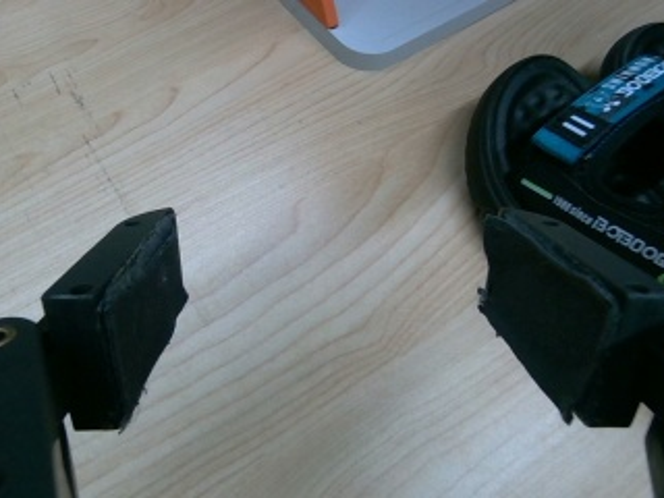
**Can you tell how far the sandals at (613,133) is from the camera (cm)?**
18.0

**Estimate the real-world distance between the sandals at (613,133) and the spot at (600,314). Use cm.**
13.6

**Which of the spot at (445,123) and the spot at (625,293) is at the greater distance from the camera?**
spot at (445,123)

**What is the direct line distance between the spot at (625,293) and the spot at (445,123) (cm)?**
19.1

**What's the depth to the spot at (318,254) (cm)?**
20.7

